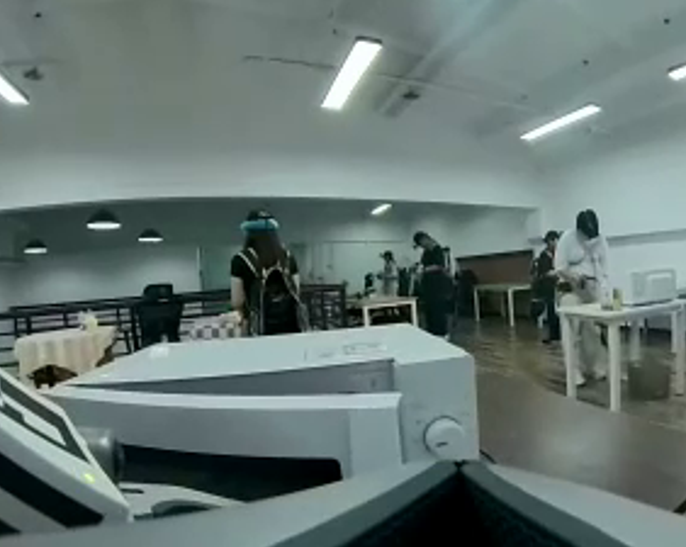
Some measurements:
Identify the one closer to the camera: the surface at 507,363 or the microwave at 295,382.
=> The microwave at 295,382.
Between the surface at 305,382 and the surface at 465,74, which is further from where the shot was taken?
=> The surface at 465,74.
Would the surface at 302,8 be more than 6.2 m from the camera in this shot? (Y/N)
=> N.
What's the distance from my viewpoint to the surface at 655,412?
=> 1.86 m.
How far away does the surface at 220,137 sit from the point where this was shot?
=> 4.59 m.
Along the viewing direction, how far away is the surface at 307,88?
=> 4.70 m.
